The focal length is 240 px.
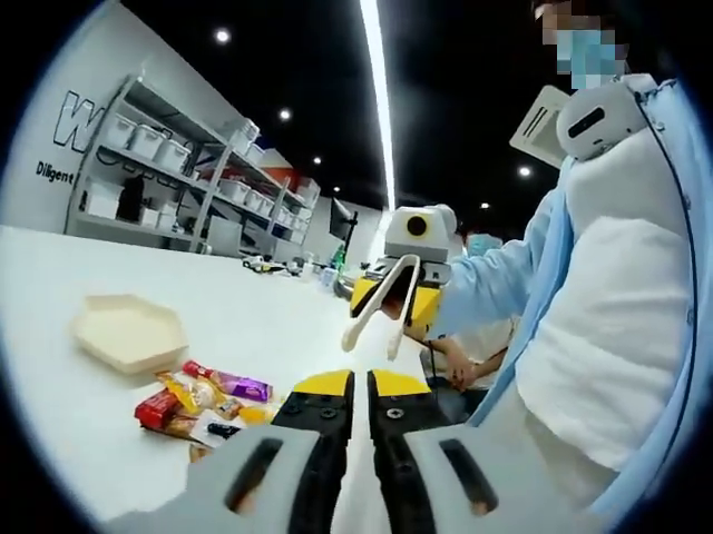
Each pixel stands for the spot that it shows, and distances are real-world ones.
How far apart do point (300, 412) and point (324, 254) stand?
5.293 metres

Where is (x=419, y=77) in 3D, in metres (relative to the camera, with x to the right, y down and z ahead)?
(0.590, -1.924, 1.757)

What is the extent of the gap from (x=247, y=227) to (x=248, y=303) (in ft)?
12.056

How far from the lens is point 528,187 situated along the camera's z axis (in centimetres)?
287.6

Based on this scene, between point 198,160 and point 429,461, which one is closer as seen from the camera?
point 429,461

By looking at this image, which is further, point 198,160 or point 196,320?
point 198,160

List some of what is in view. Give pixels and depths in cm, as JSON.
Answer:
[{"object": "snack packets", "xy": [206, 403], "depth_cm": 19.1}]

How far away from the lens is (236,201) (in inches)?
106.64

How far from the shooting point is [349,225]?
8.277ft

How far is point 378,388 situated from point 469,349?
912mm

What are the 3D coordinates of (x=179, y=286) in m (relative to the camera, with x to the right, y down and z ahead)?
(-0.527, 0.056, 0.536)

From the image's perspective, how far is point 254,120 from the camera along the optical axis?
9.706 feet

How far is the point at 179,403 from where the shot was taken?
16.2 cm

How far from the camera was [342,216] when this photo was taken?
2469 mm

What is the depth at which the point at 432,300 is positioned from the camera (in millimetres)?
189

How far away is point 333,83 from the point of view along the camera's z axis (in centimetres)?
222.9

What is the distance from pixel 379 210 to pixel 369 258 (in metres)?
1.369

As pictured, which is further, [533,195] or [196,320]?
[533,195]
